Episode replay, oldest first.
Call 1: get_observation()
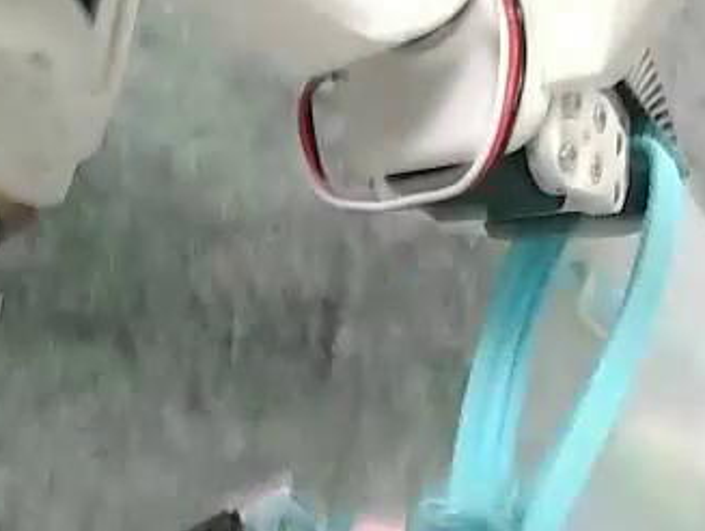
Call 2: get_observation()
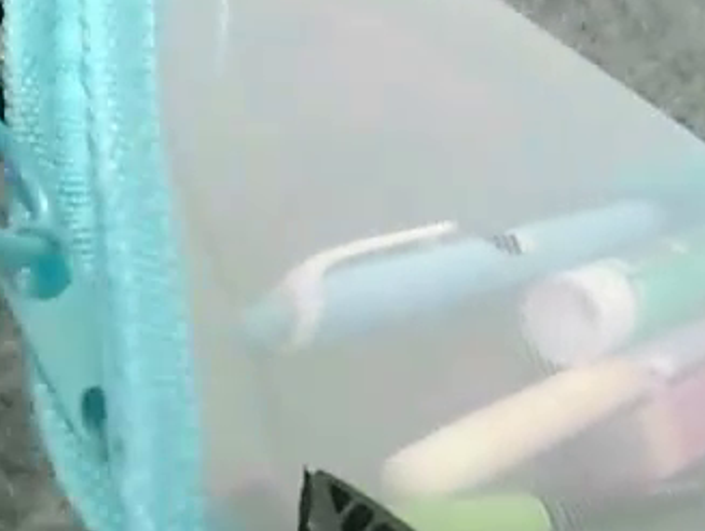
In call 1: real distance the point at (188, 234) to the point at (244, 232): 18 millimetres.
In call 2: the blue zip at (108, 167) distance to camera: 121 millimetres.
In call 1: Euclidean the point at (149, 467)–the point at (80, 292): 54 millimetres.
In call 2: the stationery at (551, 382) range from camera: 230 millimetres.
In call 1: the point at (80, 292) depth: 279 millimetres.
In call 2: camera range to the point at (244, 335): 203 millimetres.
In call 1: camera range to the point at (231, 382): 289 millimetres.
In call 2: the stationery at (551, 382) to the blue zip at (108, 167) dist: 139 millimetres.
